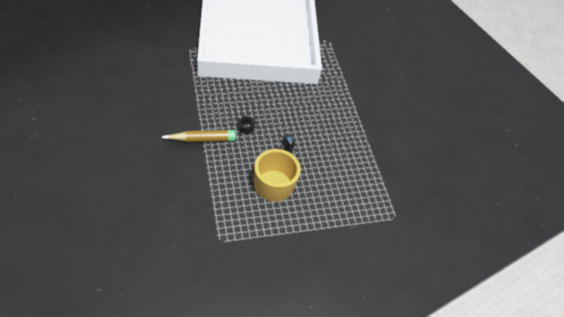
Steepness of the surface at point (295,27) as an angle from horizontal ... 0°
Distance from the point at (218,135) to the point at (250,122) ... 0.062 m
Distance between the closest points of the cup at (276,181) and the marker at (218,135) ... 0.067 m
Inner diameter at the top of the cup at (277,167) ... 0.057 m
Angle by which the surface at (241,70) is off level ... 90°
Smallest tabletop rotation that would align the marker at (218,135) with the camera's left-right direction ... 7°
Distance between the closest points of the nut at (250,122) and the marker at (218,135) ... 0.010 m
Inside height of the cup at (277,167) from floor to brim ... 0.044 m
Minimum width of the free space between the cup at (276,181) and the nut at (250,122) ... 0.071 m
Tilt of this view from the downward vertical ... 37°
